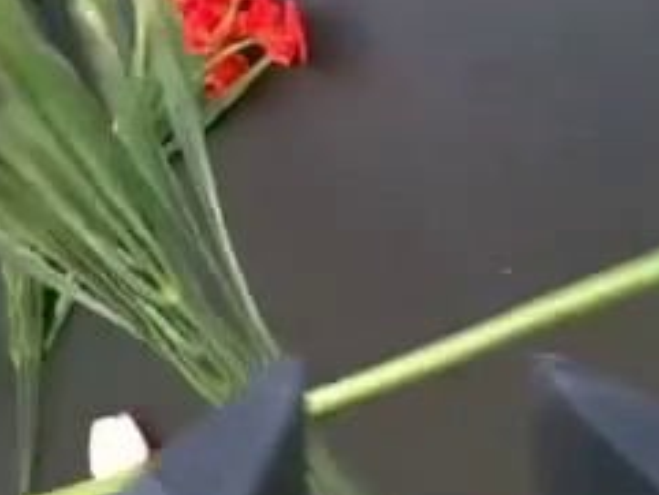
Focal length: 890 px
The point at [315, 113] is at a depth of 0.48 m.
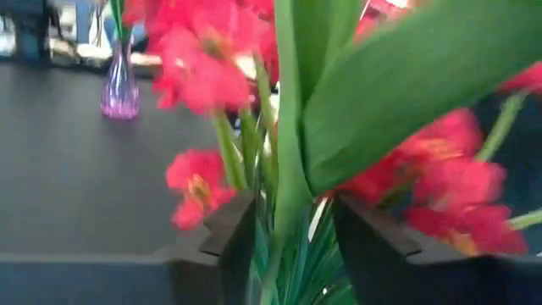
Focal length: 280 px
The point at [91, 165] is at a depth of 0.41 m.
